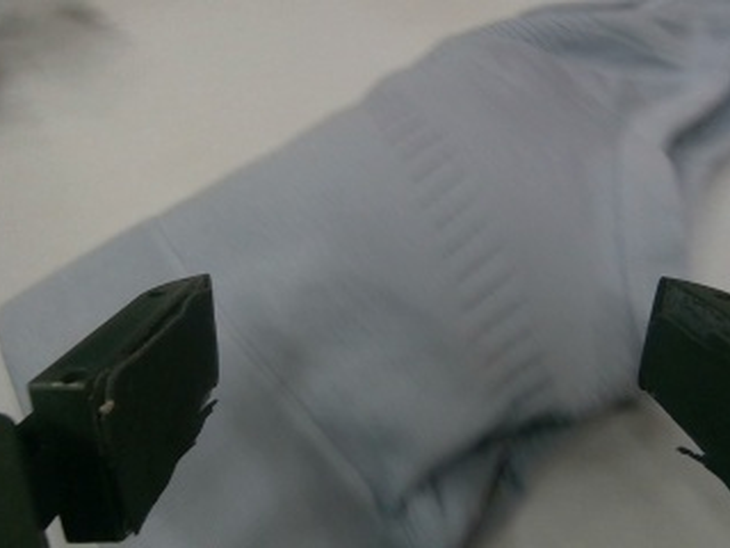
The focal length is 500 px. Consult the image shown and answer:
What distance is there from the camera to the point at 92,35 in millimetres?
350

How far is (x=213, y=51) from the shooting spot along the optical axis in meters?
0.318

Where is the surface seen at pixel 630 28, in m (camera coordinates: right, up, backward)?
(0.122, 0.113, -0.223)

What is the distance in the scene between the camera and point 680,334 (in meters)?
0.080

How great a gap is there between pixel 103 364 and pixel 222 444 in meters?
0.078

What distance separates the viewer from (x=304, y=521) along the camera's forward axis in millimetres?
118

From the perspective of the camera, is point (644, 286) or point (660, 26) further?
point (660, 26)

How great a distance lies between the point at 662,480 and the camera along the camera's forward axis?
0.133 m

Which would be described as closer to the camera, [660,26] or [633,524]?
[633,524]

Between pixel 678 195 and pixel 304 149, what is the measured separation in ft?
0.484

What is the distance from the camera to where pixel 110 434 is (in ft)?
0.206

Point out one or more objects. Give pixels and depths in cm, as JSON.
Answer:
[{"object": "cloth", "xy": [441, 284], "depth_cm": 15.5}]

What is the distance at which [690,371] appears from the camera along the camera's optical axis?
0.078m

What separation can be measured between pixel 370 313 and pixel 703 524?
105mm

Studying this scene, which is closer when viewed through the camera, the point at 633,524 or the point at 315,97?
the point at 633,524

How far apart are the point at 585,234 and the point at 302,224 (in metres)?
0.099

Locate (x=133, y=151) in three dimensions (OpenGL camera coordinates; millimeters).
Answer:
(-118, 62, -256)

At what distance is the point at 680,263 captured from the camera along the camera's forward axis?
166mm
